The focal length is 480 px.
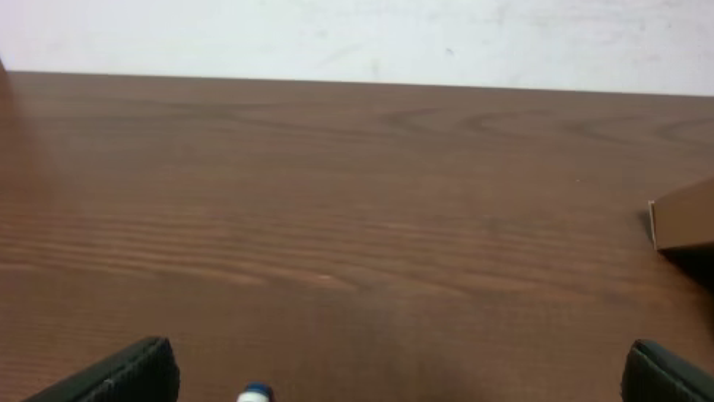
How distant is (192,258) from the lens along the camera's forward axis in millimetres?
348

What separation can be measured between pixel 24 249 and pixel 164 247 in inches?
4.05

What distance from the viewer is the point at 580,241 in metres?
0.342

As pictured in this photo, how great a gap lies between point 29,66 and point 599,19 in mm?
696

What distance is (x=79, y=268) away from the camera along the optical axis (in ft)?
1.130

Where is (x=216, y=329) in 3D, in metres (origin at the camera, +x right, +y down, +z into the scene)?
(-0.084, 0.078, 0.294)

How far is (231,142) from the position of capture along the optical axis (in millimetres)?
482

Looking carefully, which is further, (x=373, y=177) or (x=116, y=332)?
(x=373, y=177)

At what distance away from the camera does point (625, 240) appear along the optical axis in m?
0.341

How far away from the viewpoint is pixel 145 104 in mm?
562

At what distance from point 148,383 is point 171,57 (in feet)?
1.897

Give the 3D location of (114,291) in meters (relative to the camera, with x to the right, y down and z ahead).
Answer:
(-0.159, 0.060, 0.324)

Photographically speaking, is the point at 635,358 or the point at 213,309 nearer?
the point at 635,358

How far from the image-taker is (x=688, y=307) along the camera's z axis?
286 mm

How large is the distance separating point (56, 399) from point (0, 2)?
2.272ft

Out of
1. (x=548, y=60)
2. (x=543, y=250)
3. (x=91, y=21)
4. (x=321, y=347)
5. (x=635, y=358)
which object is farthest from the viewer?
(x=91, y=21)

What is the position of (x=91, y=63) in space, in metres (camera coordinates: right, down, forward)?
(-0.334, -0.174, 0.620)

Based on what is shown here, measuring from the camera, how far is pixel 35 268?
347 mm

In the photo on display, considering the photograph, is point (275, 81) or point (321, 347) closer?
point (321, 347)

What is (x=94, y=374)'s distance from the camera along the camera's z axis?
81mm

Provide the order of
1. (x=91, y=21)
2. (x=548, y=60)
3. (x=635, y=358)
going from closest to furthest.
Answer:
(x=635, y=358)
(x=548, y=60)
(x=91, y=21)

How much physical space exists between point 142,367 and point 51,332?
257 mm

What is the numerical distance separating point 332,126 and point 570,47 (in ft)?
0.903
